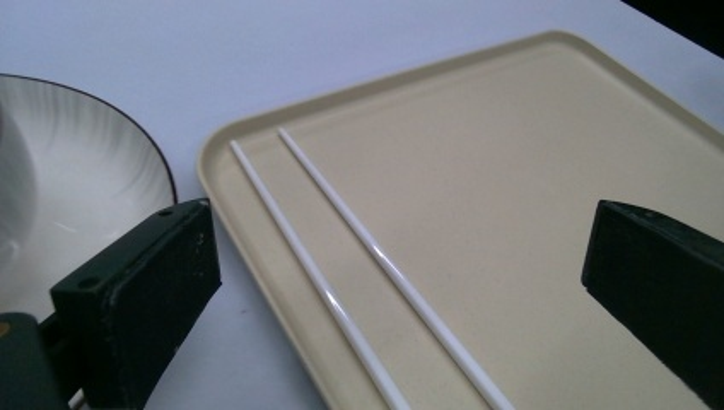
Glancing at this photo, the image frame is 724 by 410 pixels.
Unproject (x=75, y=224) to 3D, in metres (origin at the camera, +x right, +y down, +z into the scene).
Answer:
(-0.129, 0.009, 0.165)

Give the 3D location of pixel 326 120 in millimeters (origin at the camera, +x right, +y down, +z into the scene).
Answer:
(-22, -54, 235)

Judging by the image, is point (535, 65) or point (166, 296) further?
point (535, 65)

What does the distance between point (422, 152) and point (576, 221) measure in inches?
4.14

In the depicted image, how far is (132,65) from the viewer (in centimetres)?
23.5

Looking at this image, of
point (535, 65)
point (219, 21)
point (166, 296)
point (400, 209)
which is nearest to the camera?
point (166, 296)

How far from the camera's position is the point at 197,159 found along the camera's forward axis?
0.610ft

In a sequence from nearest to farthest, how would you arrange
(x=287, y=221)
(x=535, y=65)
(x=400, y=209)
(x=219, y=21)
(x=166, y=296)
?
(x=166, y=296) < (x=287, y=221) < (x=400, y=209) < (x=219, y=21) < (x=535, y=65)

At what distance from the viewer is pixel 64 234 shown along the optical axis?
162mm

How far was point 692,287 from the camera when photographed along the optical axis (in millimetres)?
65

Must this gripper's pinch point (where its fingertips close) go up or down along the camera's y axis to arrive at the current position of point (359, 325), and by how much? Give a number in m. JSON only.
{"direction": "down", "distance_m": 0.052}

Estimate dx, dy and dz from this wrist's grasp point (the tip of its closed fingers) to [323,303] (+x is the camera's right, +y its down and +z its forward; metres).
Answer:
(-0.028, 0.043, 0.058)

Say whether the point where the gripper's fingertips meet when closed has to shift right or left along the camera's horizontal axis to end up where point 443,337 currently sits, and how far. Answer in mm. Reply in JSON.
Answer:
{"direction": "right", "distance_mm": 28}

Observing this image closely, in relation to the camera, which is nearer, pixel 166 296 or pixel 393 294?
pixel 166 296

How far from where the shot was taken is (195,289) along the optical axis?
0.08 m

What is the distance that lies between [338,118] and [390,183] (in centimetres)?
5.7

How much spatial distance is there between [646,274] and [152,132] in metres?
0.23

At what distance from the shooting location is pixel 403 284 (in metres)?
0.18

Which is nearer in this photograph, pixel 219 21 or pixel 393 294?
pixel 393 294

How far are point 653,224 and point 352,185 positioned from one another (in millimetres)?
153

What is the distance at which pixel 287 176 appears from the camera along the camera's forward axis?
20.5cm

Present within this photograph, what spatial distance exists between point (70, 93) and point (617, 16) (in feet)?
1.81

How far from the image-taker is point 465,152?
9.68 inches

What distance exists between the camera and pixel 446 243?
202 millimetres

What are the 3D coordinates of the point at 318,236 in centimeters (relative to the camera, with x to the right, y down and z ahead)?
(-2.2, 1.6, 18.8)

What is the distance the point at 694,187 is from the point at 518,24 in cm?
21.9

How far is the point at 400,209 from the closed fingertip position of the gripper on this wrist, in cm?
9.8
